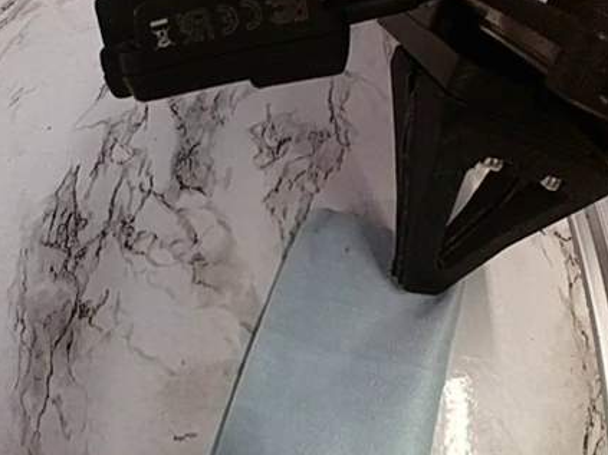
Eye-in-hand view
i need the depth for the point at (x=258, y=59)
9.3 centimeters
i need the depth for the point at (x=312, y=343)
15.9 centimeters
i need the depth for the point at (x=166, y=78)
9.3 centimeters
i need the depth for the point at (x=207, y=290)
16.7 centimeters
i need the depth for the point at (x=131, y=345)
15.6 centimeters
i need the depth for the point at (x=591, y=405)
14.9 centimeters
